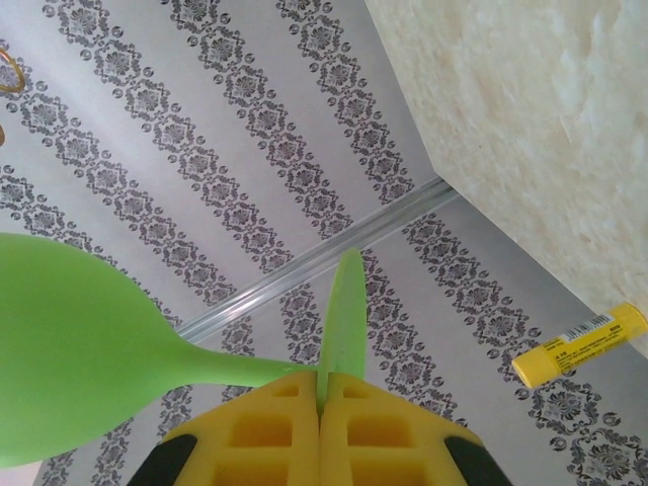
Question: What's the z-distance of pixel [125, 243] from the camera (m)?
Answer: Pixel [125, 243] sits about 0.707 m away.

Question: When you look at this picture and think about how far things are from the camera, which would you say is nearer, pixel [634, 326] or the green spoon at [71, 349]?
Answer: The green spoon at [71, 349] is closer.

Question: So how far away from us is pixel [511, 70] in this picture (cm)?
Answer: Pixel [511, 70] sits about 29.7 cm away.

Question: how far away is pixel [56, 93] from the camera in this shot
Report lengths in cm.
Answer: Pixel [56, 93] sits about 56.5 cm away.

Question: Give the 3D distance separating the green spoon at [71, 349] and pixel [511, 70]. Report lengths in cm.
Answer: About 32.7 cm apart.

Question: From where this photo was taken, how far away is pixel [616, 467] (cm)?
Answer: It's roughly 36.4 cm from the lens.

